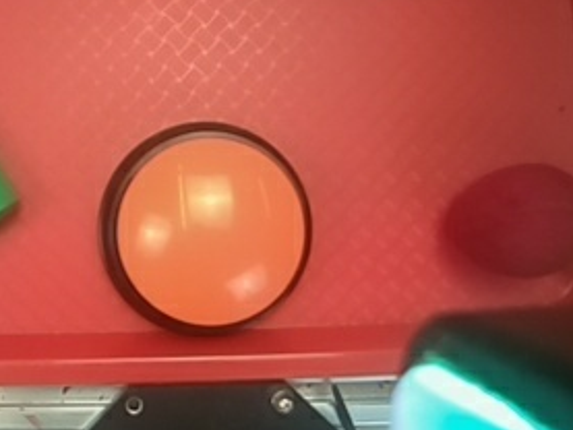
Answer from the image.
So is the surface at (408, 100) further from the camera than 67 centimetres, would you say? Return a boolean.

false

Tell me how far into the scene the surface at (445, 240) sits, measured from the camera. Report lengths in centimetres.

Looks like 31 centimetres.

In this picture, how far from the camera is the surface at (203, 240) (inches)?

Somewhere near 10 inches.

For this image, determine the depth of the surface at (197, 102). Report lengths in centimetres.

About 29 centimetres from the camera.

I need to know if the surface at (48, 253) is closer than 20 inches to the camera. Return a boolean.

true

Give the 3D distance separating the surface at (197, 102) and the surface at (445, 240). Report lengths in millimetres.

About 123 millimetres, straight-line.

